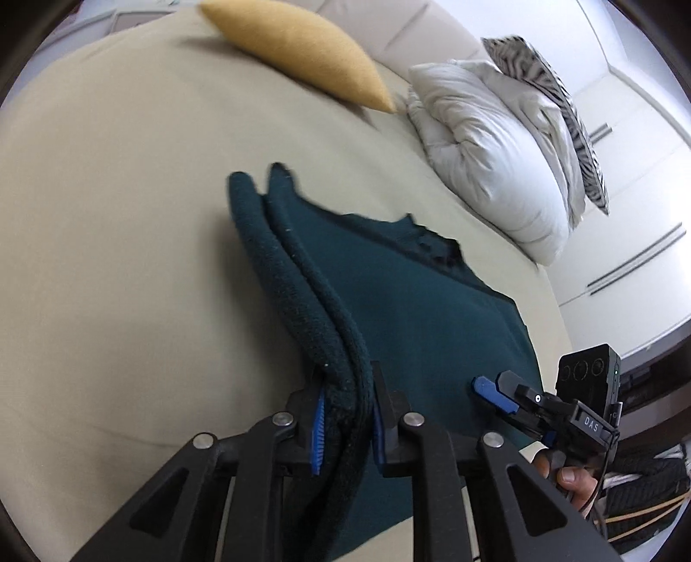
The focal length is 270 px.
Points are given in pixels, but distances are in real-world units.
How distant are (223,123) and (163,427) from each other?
10.37 inches

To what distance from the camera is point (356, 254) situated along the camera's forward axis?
0.719 ft

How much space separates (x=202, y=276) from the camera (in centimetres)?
14.3

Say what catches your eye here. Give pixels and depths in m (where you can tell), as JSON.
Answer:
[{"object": "bed", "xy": [108, 259]}, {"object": "sweater", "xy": [414, 302], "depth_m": 0.233}, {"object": "cushion", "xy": [298, 48]}, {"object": "striped pillow", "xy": [560, 100]}, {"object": "duvet", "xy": [487, 142], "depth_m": 0.392}]

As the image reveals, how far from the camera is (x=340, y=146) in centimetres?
30.3

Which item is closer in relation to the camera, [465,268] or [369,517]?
[369,517]

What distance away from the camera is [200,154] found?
17.3cm

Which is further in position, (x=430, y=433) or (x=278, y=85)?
(x=278, y=85)

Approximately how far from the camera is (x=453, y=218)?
41.3 centimetres

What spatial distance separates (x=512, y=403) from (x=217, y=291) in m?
0.261

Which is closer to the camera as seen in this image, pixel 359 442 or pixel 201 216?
pixel 359 442

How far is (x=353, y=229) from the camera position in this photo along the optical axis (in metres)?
0.230

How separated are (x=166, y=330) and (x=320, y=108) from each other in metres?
0.381

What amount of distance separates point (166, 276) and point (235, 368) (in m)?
0.068

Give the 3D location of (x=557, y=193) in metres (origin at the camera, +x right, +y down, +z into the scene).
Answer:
(0.532, -0.262, 0.465)

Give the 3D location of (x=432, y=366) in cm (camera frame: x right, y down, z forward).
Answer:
(7.4, 5.8, 21.4)

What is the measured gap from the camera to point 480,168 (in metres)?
0.418

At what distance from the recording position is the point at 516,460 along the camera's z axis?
5.4cm
